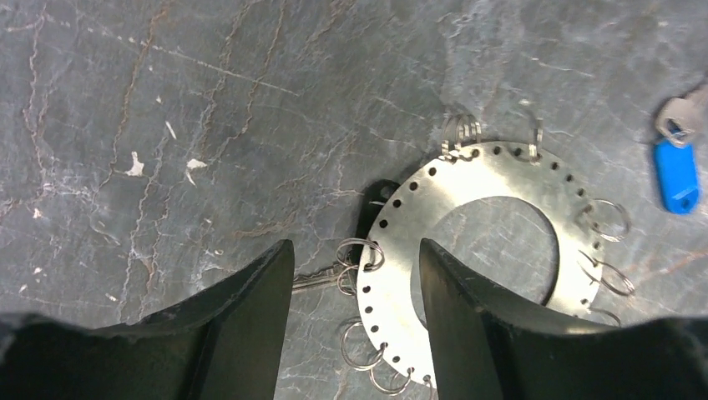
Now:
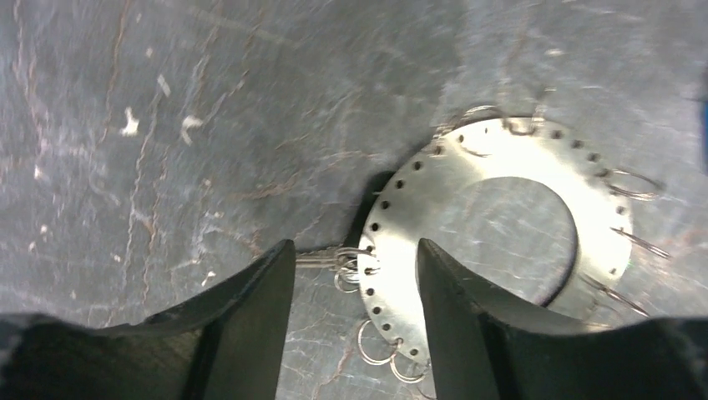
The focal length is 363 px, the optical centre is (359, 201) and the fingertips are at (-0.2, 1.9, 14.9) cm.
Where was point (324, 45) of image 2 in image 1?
[323, 94]
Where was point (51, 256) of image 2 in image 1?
[42, 298]
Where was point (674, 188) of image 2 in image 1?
[633, 219]
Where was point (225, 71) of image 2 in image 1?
[230, 117]
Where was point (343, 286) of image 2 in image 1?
[339, 318]
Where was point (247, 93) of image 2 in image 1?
[250, 137]
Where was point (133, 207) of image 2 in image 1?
[132, 246]
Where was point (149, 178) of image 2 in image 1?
[151, 218]
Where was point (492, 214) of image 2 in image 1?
[476, 246]
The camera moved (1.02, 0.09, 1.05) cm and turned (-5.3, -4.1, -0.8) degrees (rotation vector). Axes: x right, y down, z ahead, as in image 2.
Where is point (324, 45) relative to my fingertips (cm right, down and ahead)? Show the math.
In image 1: (323, 94)
Lens distortion: small
Without the rotation = (323, 94) rotated by (5.3, 4.1, 0.8) degrees = (350, 57)
Parallax in x = 350 - 324 = 26 px
Pixels from centre = 350 - 359 = -9 px
Depth = (focal length * move right - pixels from centre * move ahead) / parallax = (363 * 1.02 - (-9) * 1.05) / 26 = (370.26 - (-9.45)) / 26 = 379.71 / 26 = 14.6 cm
Right of the camera = (x - centre x) * depth / focal length = (324 - 359) * 14.6 / 363 = -1.4 cm
Down from the camera = (y - centre y) * depth / focal length = (45 - 201) * 14.6 / 363 = -6.3 cm
Offset = (right, down, depth) - fingertips = (-1.4, -6.3, 14.6) - (-0.2, 1.9, 14.9) = (-1.2, -8.2, -0.3) cm
Between the fingers? no
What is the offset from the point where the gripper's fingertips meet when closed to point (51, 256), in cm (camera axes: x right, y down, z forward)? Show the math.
In image 1: (42, 298)
Lens distortion: small
Without the rotation = (42, 298) rotated by (5.3, 4.1, 0.8) degrees = (89, 255)
Parallax in x = 89 - 51 = 38 px
Pixels from centre = 89 - 359 = -270 px
Depth = (focal length * move right - pixels from centre * move ahead) / parallax = (363 * 1.02 - (-270) * 1.05) / 38 = (370.26 - (-283.5)) / 38 = 653.76 / 38 = 17.2 cm
Right of the camera ≈ -14.8 cm
Down from the camera ≈ 2.7 cm
Offset = (right, down, depth) - fingertips = (-14.8, 2.7, 17.2) - (-0.2, 1.9, 14.9) = (-14.6, 0.8, 2.3) cm
Between the fingers? no
